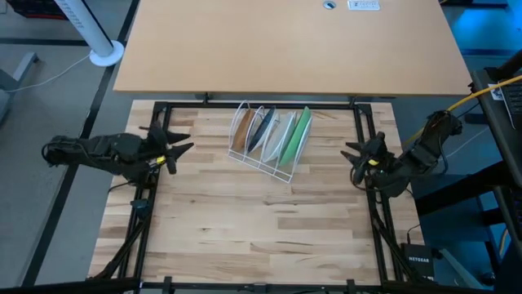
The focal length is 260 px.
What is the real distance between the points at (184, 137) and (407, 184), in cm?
65.9
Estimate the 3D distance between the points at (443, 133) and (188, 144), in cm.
74.7
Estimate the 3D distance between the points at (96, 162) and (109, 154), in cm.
22.6
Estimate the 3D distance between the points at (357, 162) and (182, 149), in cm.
53.2
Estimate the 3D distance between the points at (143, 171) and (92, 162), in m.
0.16
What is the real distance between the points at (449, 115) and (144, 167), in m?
1.00
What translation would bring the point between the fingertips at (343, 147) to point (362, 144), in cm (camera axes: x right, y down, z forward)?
4.9, -0.8, -3.1
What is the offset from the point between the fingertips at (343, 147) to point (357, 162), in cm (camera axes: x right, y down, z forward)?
2.0, 4.6, -6.7
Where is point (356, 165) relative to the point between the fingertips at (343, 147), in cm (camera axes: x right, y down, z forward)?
1.9, 5.4, -6.3
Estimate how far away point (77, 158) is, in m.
0.85
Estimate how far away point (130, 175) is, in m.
0.90
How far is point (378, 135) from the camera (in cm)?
79.5
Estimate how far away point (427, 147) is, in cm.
68.8
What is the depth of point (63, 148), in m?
0.75
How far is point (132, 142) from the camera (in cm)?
67.6
